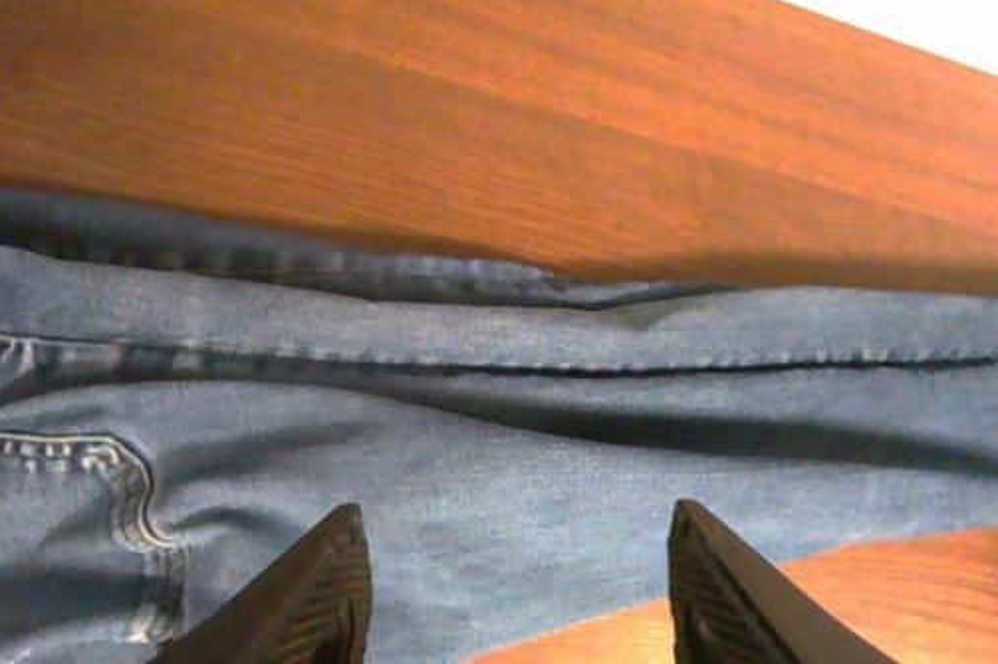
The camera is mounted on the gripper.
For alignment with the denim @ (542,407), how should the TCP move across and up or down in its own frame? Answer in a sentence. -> Move the gripper 1.0 centimetres to the right and 11.4 centimetres down.
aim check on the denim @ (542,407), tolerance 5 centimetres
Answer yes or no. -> No.
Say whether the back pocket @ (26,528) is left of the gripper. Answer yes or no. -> Yes.
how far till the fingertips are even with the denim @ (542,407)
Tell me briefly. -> The denim @ (542,407) is 19.7 centimetres ahead.
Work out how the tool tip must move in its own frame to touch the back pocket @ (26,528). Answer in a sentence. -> Go 19.7 centimetres to the left, 11.7 centimetres down and 11.7 centimetres forward.
